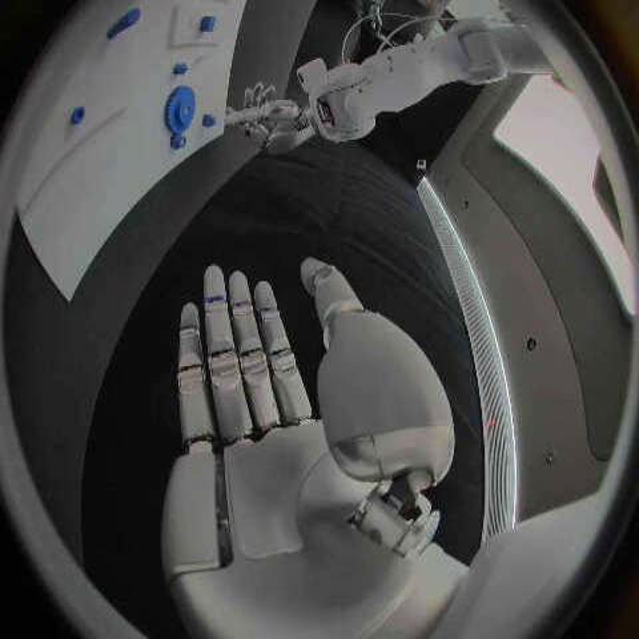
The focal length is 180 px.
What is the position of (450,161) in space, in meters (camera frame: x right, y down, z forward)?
(1.991, -1.864, 1.807)

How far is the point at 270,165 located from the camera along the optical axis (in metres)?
1.033

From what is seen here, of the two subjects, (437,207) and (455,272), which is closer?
(455,272)

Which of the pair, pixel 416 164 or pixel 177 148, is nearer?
pixel 177 148

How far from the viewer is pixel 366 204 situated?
126.5 centimetres

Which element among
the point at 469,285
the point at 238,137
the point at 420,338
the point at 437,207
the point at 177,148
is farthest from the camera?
the point at 437,207

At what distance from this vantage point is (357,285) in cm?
83.1

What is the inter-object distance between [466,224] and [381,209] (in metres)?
1.157

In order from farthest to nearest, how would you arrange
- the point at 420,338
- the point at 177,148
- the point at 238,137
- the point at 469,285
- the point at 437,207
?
the point at 437,207
the point at 469,285
the point at 420,338
the point at 238,137
the point at 177,148

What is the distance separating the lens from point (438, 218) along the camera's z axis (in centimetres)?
180.6

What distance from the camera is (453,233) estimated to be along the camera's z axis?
1.634 meters

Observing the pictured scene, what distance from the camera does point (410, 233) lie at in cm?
135.0

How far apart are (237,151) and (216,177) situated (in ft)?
0.339

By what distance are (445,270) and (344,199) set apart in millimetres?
1032

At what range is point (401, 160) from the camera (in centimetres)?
240.8

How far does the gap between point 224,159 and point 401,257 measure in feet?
3.637

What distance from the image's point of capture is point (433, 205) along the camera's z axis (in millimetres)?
1976

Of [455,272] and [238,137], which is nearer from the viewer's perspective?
[238,137]

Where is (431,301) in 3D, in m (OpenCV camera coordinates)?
(0.759, -0.095, 1.027)

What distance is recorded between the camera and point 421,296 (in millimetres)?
1003

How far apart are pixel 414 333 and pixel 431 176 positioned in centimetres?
276.7

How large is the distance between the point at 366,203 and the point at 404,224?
39.3cm

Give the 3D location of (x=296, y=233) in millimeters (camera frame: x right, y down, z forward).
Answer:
(-92, -331, 825)
